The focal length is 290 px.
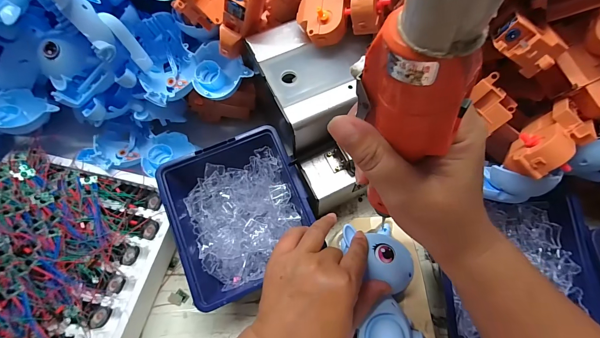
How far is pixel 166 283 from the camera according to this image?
355mm

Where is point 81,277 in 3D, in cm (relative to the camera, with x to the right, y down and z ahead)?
(-23.7, 11.8, 32.5)

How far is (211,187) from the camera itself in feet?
1.160

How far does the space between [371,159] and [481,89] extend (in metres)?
0.176

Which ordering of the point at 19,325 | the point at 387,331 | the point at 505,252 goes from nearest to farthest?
1. the point at 505,252
2. the point at 387,331
3. the point at 19,325

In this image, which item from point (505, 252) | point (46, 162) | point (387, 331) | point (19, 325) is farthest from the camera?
point (46, 162)

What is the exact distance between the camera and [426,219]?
0.512 feet

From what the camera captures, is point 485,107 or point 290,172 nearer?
point 485,107

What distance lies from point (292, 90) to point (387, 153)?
0.528ft

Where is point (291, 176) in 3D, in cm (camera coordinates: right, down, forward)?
(-0.9, 0.9, 33.3)

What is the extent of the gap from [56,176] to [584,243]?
1.927ft

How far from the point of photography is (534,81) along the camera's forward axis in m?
0.268

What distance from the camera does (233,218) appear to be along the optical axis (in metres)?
0.351

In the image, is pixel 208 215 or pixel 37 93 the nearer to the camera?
pixel 208 215

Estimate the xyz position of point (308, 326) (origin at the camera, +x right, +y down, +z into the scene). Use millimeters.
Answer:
(6, 111, 205)

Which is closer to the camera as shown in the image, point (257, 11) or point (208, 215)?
point (257, 11)

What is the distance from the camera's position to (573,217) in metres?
0.285

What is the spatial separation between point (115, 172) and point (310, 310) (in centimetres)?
30.6

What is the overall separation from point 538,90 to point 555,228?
0.148 m

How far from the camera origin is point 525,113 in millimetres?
290

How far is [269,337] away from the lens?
20.8 centimetres

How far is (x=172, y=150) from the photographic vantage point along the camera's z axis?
0.404 m

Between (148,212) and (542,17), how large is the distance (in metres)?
0.444
